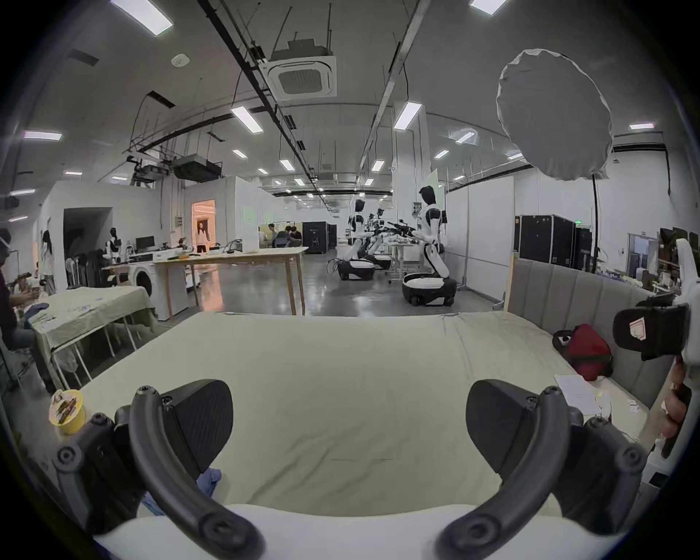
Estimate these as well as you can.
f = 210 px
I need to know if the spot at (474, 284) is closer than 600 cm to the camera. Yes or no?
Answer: yes
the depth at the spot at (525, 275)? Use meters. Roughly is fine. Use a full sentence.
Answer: The estimated depth of the spot at (525, 275) from the camera is 0.94 m.
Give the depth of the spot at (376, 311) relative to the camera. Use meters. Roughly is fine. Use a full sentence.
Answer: The camera sees the spot at (376, 311) at a depth of 2.50 m.
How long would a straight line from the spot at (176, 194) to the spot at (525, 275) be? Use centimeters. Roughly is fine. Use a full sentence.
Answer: The spot at (176, 194) and the spot at (525, 275) are 901 cm apart.
